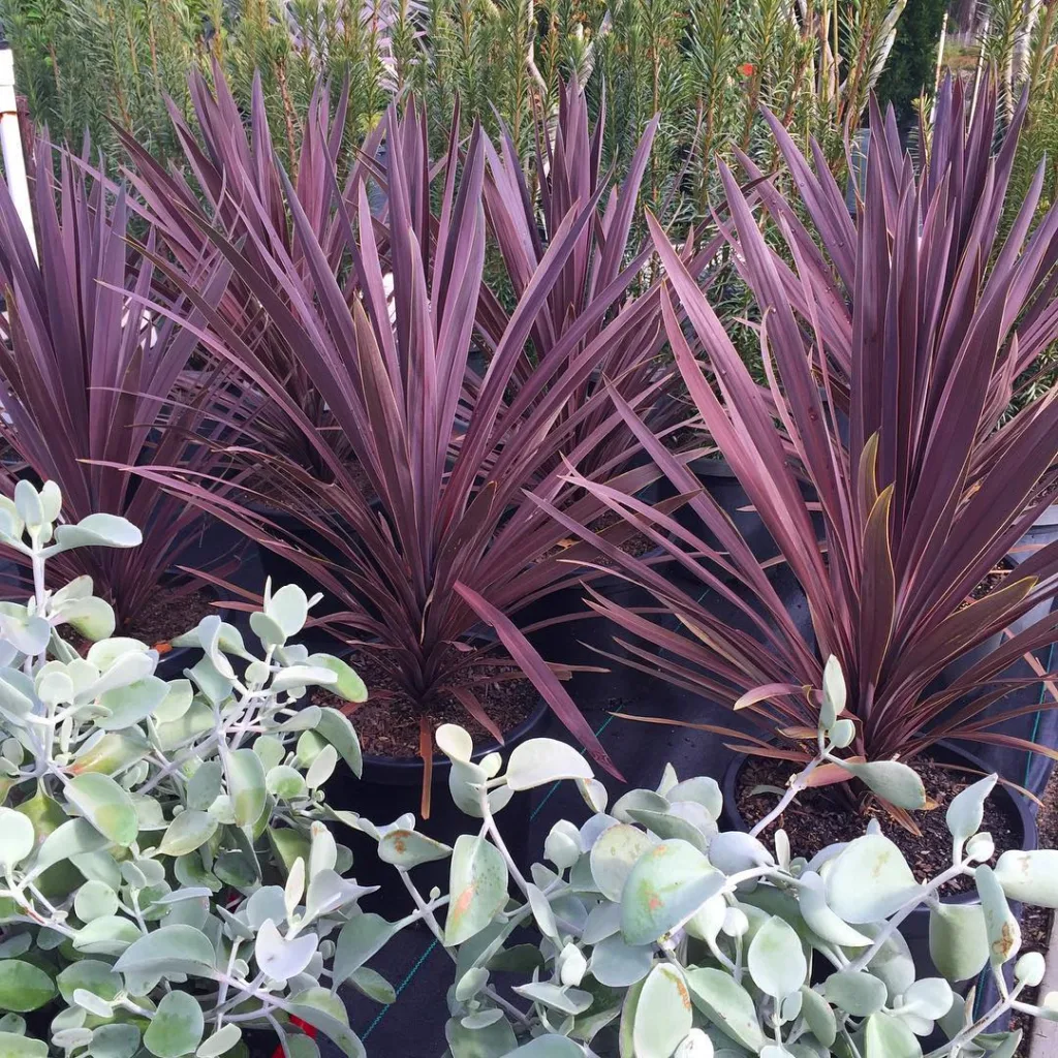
1. camera to the cordyline plant at (419,434) distance pls
(in feet) A rough figure will do. Tell me briefly.
I'd say 5 ft.
2. So which is further, the round silvery leaf at (474,888) or the spot at (402,605)? Tell me briefly.
It would be the spot at (402,605).
3. how far away is the spot at (899,822) from the camera in this shot
(in feet) A rough figure will do. Tell me briefly.
Around 5 ft.
4. The spot at (281,907) and the spot at (90,327): which one is nearer to the camera? Tell me briefly.
That's the spot at (281,907).
